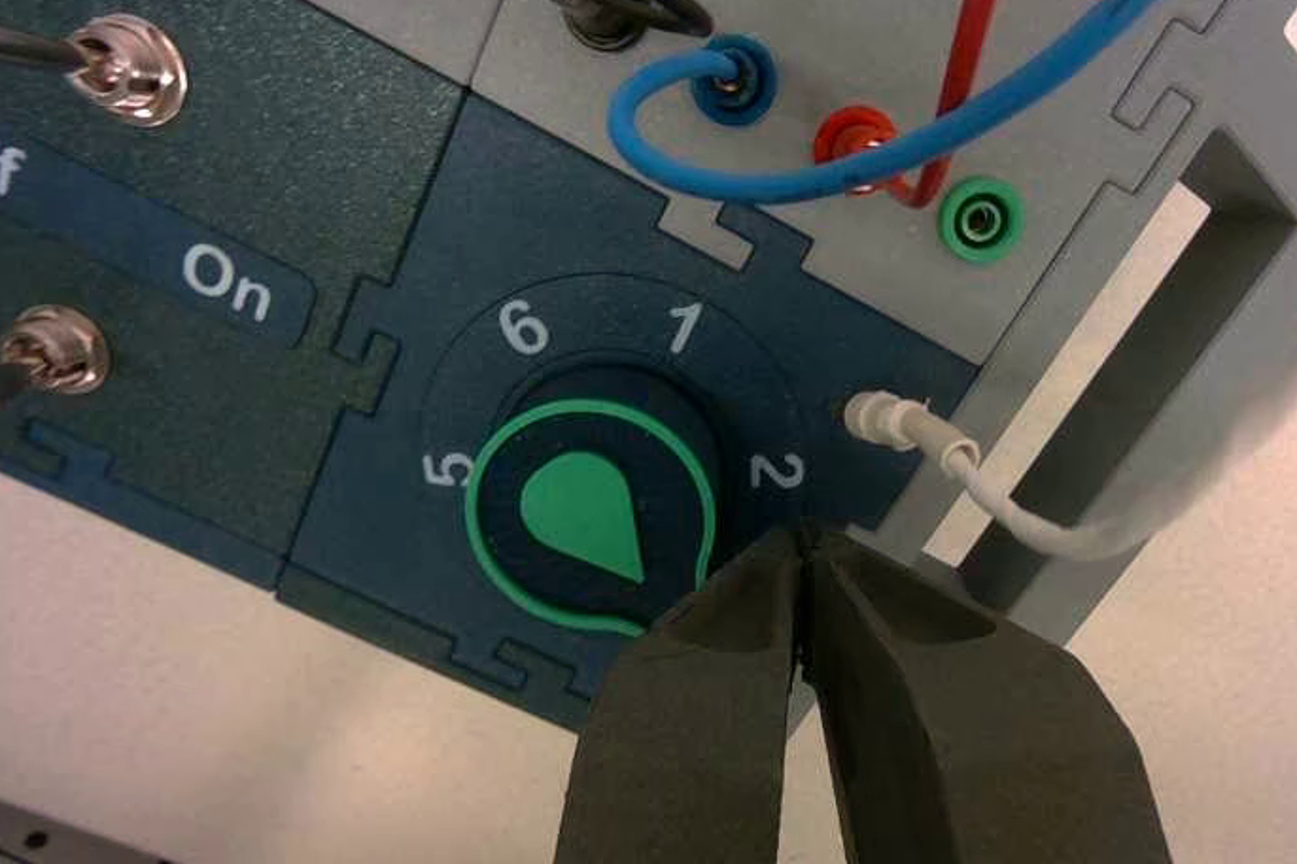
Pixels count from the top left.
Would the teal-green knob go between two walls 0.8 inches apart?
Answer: no
